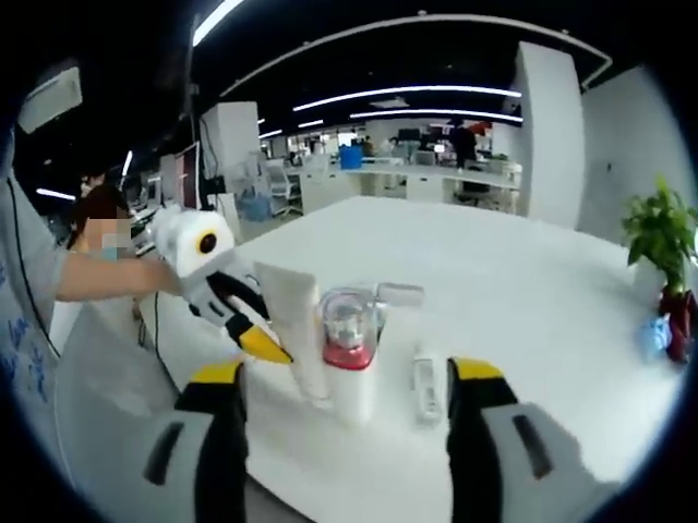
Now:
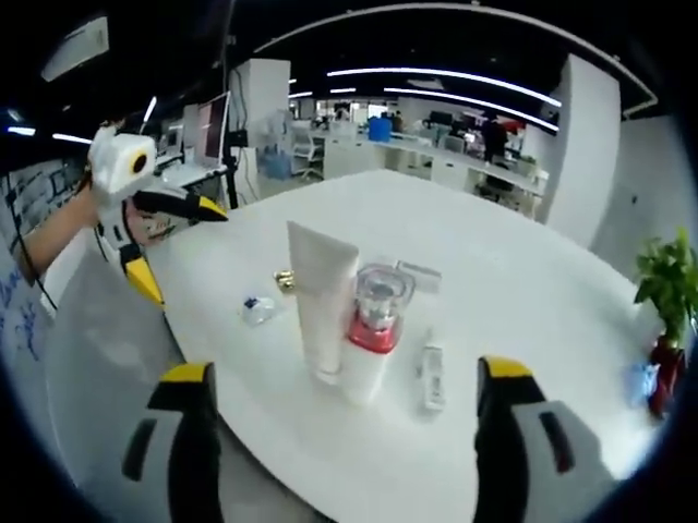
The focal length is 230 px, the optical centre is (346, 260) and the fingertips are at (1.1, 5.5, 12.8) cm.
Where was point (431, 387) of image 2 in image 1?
[426, 398]
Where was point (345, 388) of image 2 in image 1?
[339, 410]
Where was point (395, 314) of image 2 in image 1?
[363, 330]
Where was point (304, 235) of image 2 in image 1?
[269, 272]
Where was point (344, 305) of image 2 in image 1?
[314, 331]
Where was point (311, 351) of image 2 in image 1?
[300, 380]
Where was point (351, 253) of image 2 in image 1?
[310, 282]
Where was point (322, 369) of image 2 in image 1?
[315, 396]
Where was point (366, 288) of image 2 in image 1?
[331, 311]
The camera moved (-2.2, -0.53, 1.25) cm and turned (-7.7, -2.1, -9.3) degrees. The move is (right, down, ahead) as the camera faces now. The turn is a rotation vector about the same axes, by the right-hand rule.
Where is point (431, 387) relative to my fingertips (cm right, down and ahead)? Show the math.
Match in image 1: (426, 398)
Lens distortion: too large to triangulate
Depth ≈ 20.9 cm
Right of the camera ≈ 9.2 cm
Down from the camera ≈ 13.8 cm
From the fingertips = (right, down, depth) - fingertips = (9.2, 13.8, 20.9) - (1.1, 5.5, 12.8) = (8.1, 8.3, 8.1) cm
If I closed now, would that point be between the fingertips? no
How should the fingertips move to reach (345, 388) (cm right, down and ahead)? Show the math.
Match in image 1: (339, 410)
Lens distortion: too large to triangulate
Depth ≈ 21.1 cm
Right of the camera ≈ -0.1 cm
Down from the camera ≈ 13.3 cm
From the fingertips = (right, down, depth) - fingertips = (-0.1, 13.3, 21.1) - (1.1, 5.5, 12.8) = (-1.2, 7.8, 8.3) cm
If I closed now, would that point be between the fingertips? no
